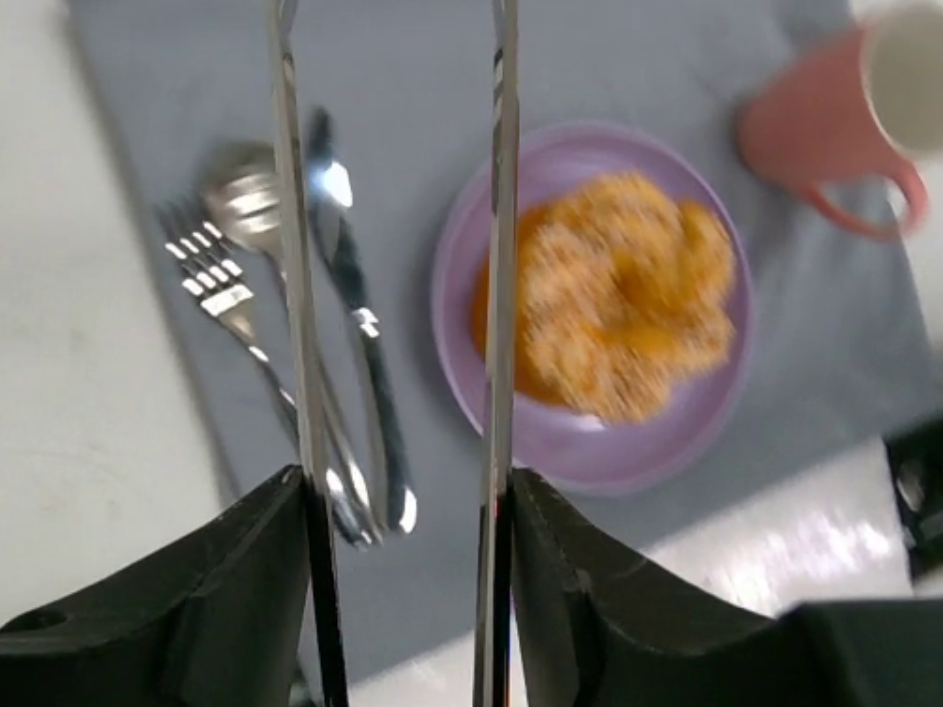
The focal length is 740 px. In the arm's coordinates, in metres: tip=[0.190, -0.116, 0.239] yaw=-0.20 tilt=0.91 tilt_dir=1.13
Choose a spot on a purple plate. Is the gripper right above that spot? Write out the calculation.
Purple plate: at (585, 454)
Going straight down, the gripper lands at: (288, 427)
Offset right in the picture: about 0.165 m
Offset up in the picture: about -0.019 m
Picture right, in the arm's axes = (cos(yaw), sin(yaw)) = (cos(-0.20), sin(-0.20)) = (0.980, -0.199)
Picture up, in the arm's axes = (-sin(yaw), cos(yaw)) = (0.199, 0.980)
Move = offset right * picture right + offset up * picture up = 0.165 * (0.980, -0.199) + (-0.019) * (0.199, 0.980) = (0.158, -0.051) m
New position = tip + move = (0.190, -0.116) + (0.158, -0.051) = (0.348, -0.167) m
Distance to move = sqrt(0.158^2 + (-0.051)^2) = 0.166 m
Lined up (within 0.02 m)? 0.166 >= 0.02, so no
